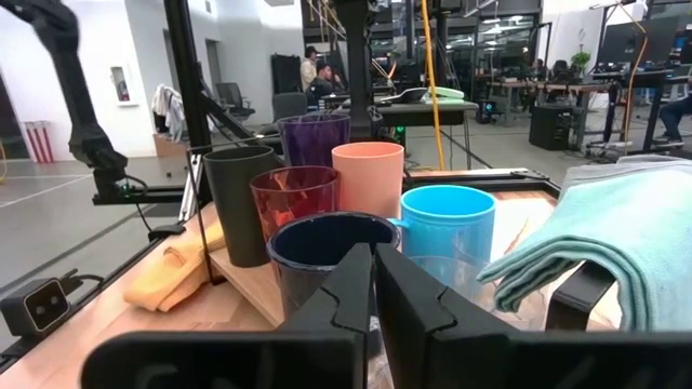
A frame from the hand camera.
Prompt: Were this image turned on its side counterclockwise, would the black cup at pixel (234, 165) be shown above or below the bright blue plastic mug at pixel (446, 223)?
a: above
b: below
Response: b

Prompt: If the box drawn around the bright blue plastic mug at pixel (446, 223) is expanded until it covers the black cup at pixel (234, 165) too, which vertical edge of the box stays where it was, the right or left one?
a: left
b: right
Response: b

